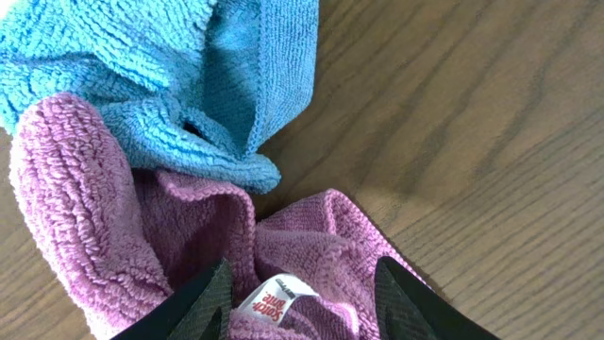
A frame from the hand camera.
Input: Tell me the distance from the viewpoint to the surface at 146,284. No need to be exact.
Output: 9 centimeters from the camera.
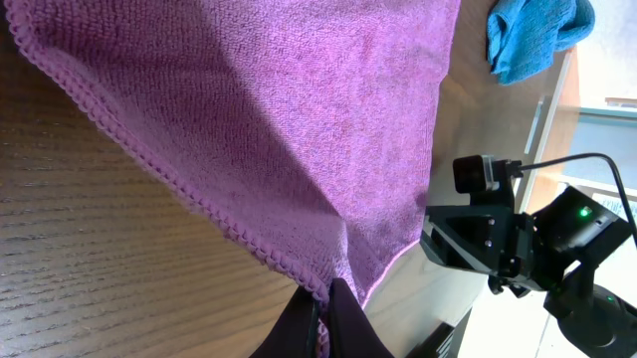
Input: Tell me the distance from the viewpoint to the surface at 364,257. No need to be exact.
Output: 28 centimeters from the camera.
